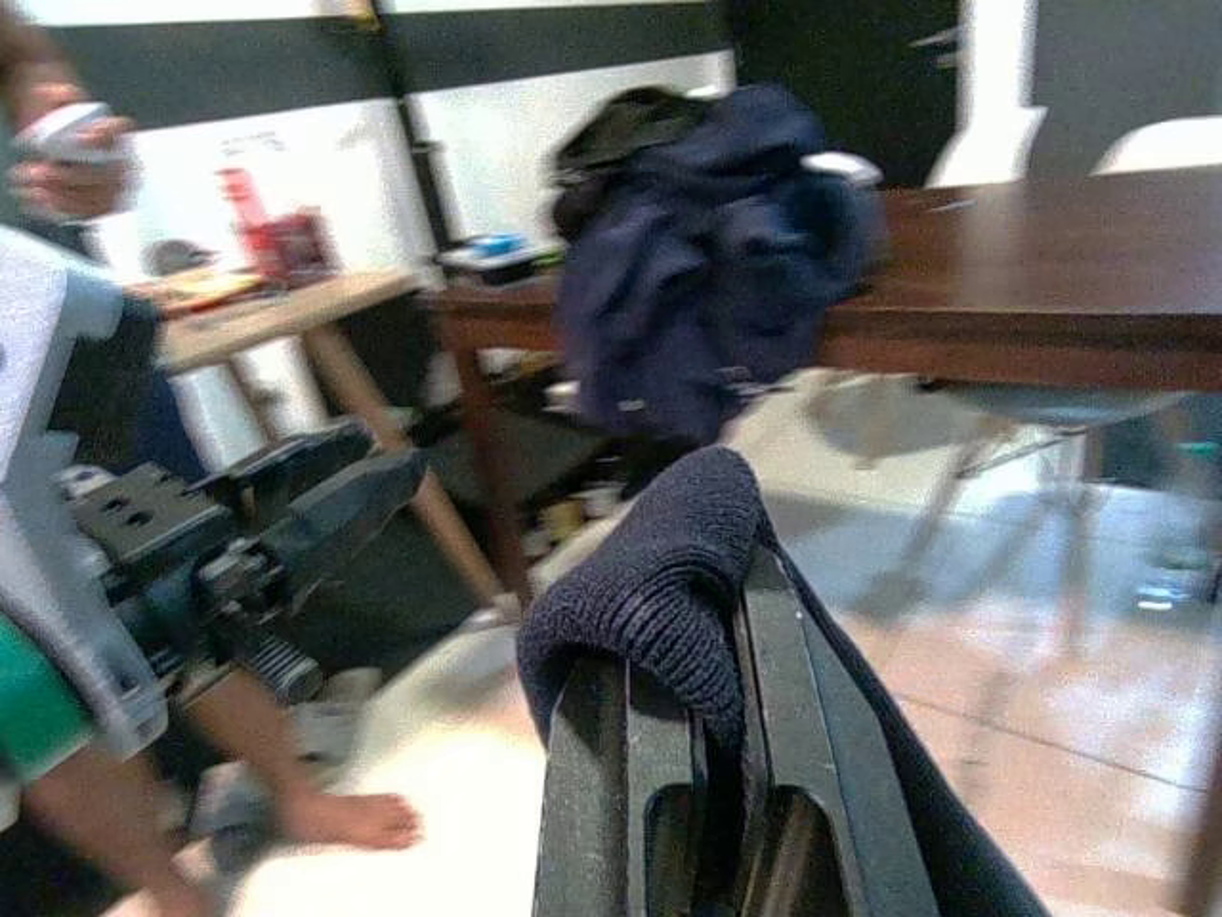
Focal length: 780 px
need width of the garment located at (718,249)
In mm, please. My estimate is 285 millimeters.
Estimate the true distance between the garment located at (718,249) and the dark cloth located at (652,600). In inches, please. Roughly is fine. ~24 inches
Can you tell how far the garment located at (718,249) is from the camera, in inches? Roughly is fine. Around 26 inches.
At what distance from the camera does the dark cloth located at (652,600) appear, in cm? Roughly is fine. It's 7 centimeters away.
